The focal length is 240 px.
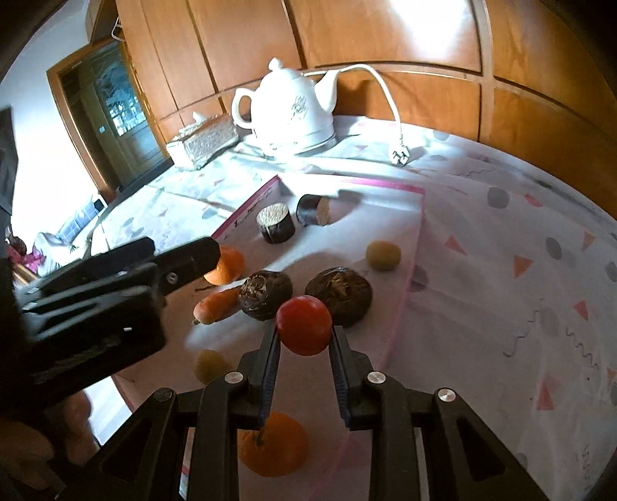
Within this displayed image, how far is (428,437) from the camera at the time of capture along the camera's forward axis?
5.7 cm

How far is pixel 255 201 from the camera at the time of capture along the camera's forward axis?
0.273 m

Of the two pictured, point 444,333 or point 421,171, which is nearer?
point 444,333

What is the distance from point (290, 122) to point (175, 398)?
0.404 m

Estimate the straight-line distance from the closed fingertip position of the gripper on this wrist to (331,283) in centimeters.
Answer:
4.4

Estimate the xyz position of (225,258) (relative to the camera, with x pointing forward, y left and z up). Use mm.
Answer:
(196, 67, 8)

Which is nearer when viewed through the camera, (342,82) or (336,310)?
(336,310)

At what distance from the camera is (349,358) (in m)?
0.089

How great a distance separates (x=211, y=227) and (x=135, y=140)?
160.66 inches

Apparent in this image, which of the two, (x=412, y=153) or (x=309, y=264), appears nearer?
(x=309, y=264)

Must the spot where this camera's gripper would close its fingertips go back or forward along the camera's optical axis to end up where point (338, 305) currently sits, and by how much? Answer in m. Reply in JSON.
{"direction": "forward", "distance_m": 0.024}

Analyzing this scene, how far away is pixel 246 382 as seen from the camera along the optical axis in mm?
75

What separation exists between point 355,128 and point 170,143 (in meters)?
0.456

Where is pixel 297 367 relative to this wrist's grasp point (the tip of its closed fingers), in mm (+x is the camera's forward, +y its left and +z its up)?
(24, 6, -32)

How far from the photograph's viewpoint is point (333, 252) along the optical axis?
8.53 inches

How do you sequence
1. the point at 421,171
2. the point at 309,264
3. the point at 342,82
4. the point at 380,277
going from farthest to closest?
the point at 342,82 > the point at 421,171 > the point at 309,264 > the point at 380,277

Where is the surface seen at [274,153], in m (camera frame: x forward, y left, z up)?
(0.406, 0.055, 0.215)

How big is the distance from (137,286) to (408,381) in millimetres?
157

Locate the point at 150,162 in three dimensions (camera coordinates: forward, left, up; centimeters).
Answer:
(303.6, 253.5, 175.4)

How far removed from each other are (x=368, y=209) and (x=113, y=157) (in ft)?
13.800

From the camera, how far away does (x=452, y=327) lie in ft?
0.485

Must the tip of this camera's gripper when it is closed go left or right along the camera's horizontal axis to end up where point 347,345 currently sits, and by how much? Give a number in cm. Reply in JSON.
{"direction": "right", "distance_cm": 1.8}

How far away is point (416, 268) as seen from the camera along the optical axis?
189mm

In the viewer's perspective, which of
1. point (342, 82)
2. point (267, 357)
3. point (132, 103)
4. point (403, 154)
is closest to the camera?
point (267, 357)

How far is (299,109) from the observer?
1.079ft

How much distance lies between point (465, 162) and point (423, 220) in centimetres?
19.3

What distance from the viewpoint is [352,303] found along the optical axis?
0.501ft
